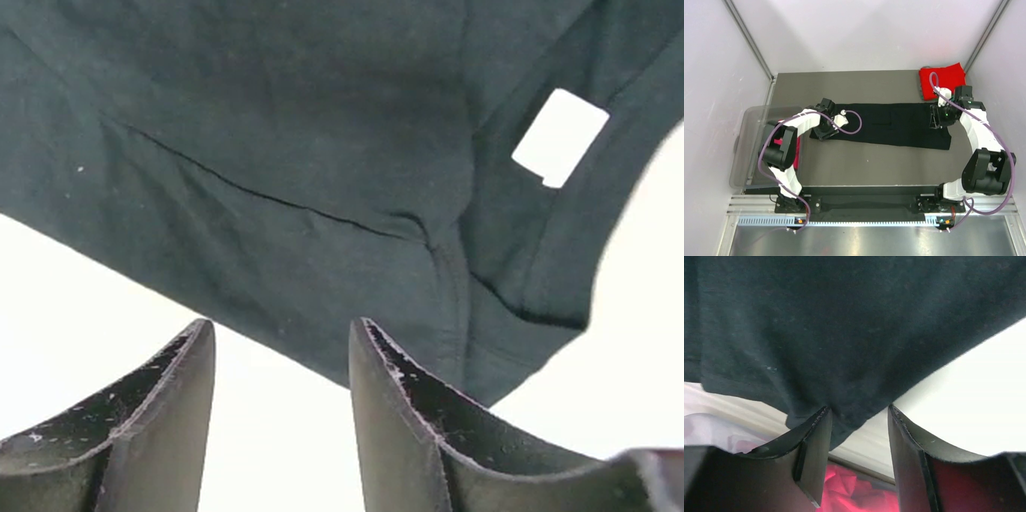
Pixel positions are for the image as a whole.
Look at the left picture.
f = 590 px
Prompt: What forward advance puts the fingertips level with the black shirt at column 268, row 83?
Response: 12.4 centimeters

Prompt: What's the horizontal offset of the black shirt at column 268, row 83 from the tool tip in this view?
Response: Left by 0.7 centimeters

